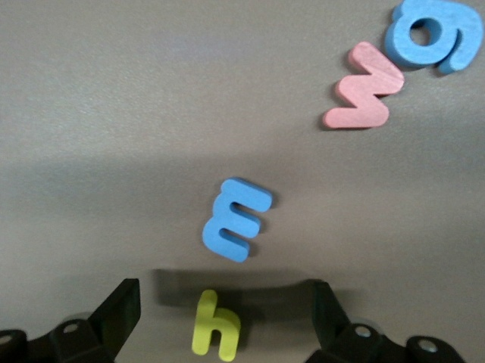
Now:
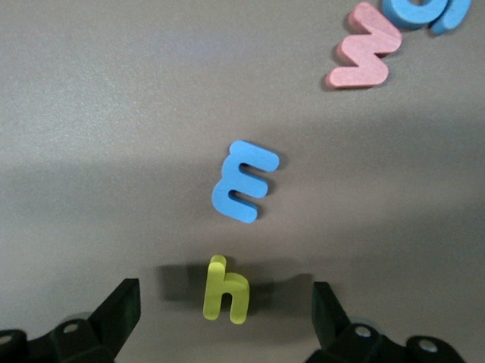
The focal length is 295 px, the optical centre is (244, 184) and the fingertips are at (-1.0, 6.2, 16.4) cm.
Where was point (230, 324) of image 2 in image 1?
[219, 360]
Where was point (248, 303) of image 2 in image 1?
[237, 341]
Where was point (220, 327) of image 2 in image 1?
[210, 361]
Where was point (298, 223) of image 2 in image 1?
[292, 259]
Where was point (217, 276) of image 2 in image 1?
[206, 312]
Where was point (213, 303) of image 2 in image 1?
[202, 339]
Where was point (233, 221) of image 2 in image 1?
[223, 258]
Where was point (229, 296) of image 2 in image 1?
[219, 333]
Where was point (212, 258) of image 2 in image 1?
[203, 292]
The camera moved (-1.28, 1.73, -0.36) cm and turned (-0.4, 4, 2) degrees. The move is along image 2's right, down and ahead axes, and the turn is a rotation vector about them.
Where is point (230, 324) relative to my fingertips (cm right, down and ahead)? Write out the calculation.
Same point in image 1: (219, 360)
Lens distortion: small
Corrected for the turn = (219, 360) rotated by (0.4, -4, -2) degrees = (204, 360)
Parallax in y = 360 - 324 = 36 px
Pixels from centre = 360 - 184 = 176 px
Depth = (focal length × move down - pixels from centre × move ahead) / parallax = (295 × 1.73 - 176 × (-0.36)) / 36 = (510.35 - (-63.36)) / 36 = 573.71 / 36 = 15.9 cm
Right of the camera = (x - centre x) × depth / focal length = (230 - 244) × 15.9 / 295 = -0.8 cm
Down from the camera = (y - centre y) × depth / focal length = (324 - 184) × 15.9 / 295 = 7.5 cm
From the fingertips = (right, down, depth) - fingertips = (-0.8, 7.5, 15.9) - (-1.0, 6.2, 16.4) = (0.2, 1.3, -0.5) cm
Between the fingers? maybe
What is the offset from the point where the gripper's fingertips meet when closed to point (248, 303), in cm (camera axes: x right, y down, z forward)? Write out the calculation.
Same point in image 1: (237, 341)
Lens distortion: small
Corrected for the turn = (237, 341) rotated by (0.4, -4, -2) degrees = (222, 339)
Parallax in y = 339 - 303 = 36 px
Pixels from centre = 339 - 184 = 155 px
Depth = (focal length × move down - pixels from centre × move ahead) / parallax = (295 × 1.73 - 155 × (-0.36)) / 36 = (510.35 - (-55.8)) / 36 = 566.15 / 36 = 15.7 cm
Right of the camera = (x - centre x) × depth / focal length = (248 - 244) × 15.7 / 295 = 0.2 cm
Down from the camera = (y - centre y) × depth / focal length = (303 - 184) × 15.7 / 295 = 6.3 cm
From the fingertips = (right, down, depth) - fingertips = (0.2, 6.3, 15.7) - (-1.0, 6.2, 16.4) = (1.2, 0.1, -0.7) cm
Between the fingers? yes
